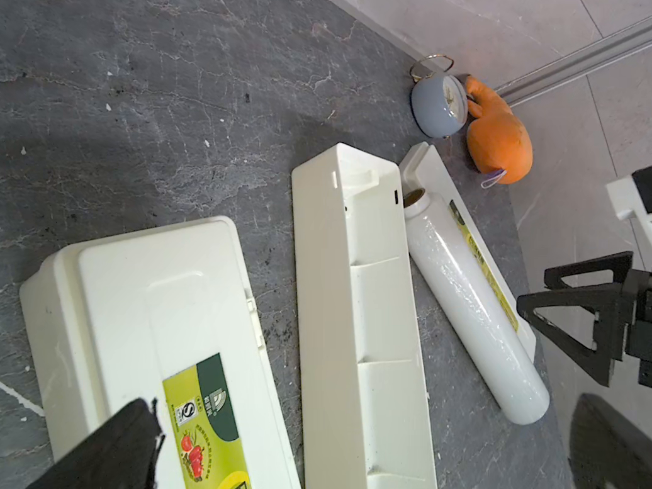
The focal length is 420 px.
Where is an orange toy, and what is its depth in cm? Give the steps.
Location: (497, 136)
Opposite edges: (467, 139), (517, 118)
Span in pixels = √((517 - 467)² + (139 - 118)²) = 54 px
True span ≈ 8.7 cm
Distance = focal length · true span / span in pixels = 420 · 8.7 / 54 = 67.7 cm
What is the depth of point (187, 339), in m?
0.20
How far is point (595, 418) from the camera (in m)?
0.09
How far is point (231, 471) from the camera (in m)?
0.20
